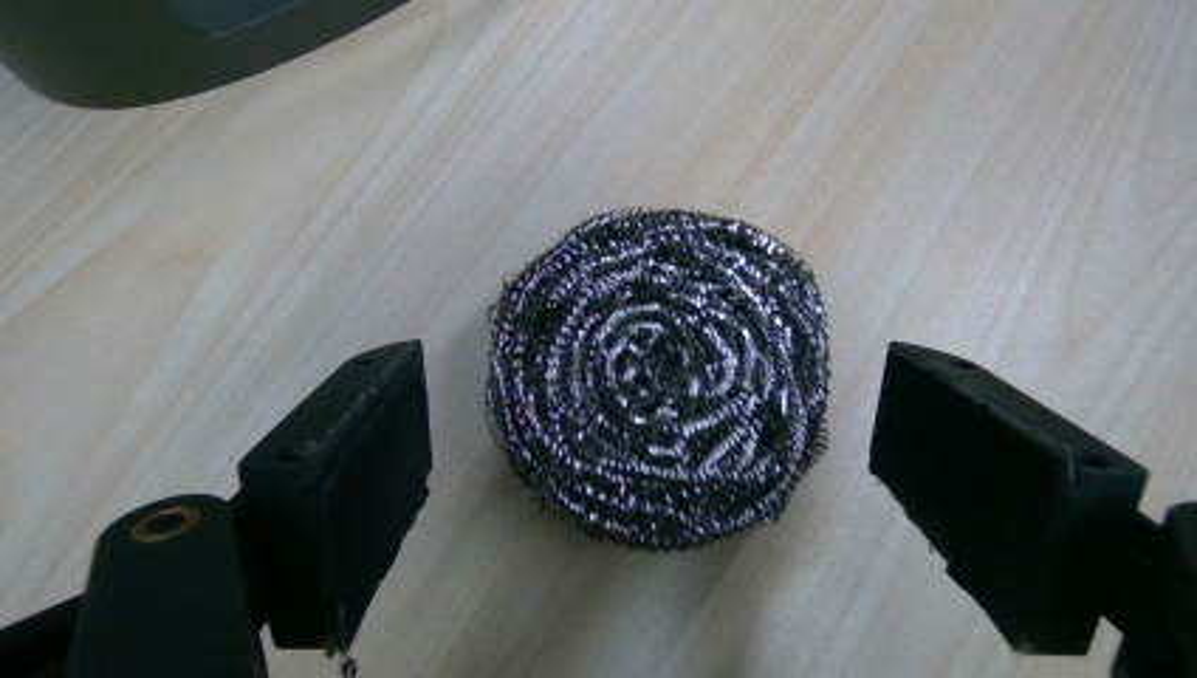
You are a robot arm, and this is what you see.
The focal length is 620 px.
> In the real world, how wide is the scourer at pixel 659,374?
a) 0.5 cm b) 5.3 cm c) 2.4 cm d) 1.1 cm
b
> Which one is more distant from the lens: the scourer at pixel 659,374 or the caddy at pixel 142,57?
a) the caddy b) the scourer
a
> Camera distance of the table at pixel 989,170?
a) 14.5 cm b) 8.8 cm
a
